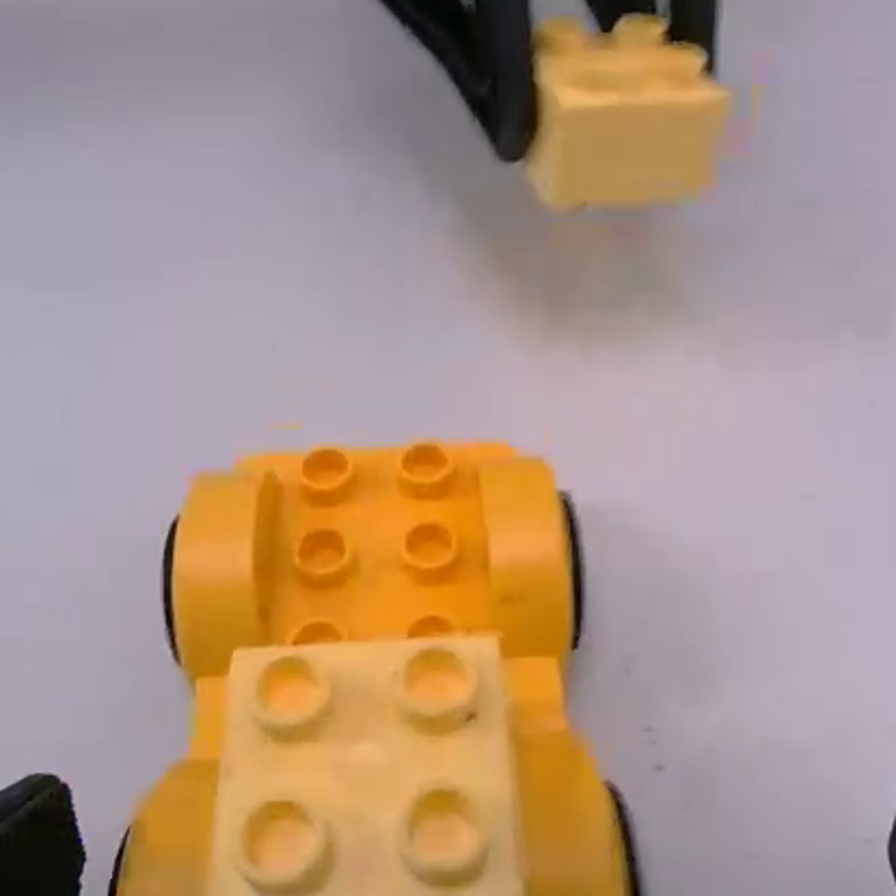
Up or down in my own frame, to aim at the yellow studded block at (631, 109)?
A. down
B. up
B. up

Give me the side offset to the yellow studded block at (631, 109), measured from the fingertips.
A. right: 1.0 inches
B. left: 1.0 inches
A. right: 1.0 inches

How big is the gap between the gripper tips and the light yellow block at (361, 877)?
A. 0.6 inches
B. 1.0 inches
A. 0.6 inches

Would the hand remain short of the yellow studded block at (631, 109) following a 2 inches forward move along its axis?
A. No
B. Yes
B. Yes

